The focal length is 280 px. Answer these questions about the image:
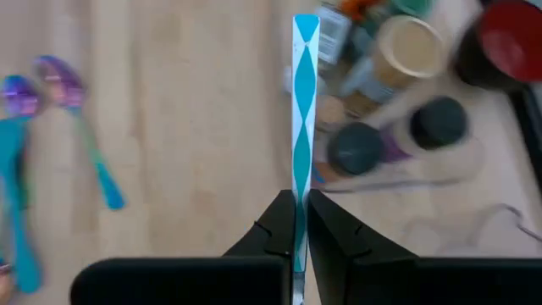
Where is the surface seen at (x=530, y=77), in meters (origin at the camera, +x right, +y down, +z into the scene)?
(0.313, -0.092, 0.325)

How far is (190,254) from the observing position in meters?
0.287

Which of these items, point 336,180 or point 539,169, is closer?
point 336,180

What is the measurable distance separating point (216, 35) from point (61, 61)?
0.179 m

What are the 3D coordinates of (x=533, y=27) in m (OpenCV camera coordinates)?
(0.332, -0.160, 0.341)

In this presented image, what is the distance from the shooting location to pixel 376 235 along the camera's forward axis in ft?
0.220

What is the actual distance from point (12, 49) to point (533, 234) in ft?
2.178

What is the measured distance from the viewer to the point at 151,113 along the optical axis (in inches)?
12.25

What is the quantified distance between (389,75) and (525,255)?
0.996ft

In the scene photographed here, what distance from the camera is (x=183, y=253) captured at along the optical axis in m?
0.287

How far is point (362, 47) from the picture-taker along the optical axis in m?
0.317

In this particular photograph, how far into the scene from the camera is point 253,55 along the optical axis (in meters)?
0.343

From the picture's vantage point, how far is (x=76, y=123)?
0.973 feet

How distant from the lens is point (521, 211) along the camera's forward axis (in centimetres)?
34.8

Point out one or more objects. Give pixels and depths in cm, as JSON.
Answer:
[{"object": "flat teal-and-white patterned stick", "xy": [304, 110], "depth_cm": 8.4}]

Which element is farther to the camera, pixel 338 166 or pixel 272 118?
pixel 272 118

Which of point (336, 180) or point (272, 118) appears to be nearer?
point (336, 180)

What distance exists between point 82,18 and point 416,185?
0.454 m
